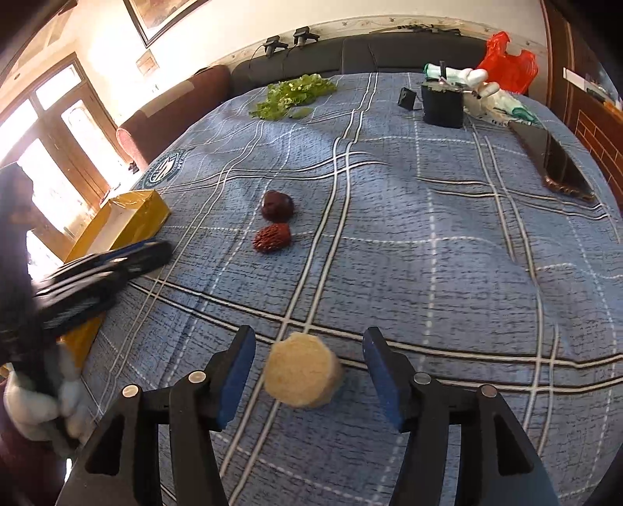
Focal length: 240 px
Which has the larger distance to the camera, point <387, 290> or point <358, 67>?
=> point <358, 67>
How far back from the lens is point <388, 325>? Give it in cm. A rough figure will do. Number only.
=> 12
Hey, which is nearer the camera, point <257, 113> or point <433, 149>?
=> point <433, 149>
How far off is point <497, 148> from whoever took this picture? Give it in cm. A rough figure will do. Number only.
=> 17
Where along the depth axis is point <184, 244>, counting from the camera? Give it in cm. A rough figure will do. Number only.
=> 22
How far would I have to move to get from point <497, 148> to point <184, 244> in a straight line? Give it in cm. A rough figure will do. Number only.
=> 35
